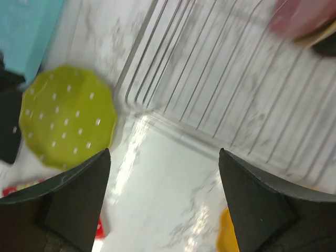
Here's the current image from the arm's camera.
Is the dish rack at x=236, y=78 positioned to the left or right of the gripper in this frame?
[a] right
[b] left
a
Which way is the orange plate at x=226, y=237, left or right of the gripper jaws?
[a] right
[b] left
a
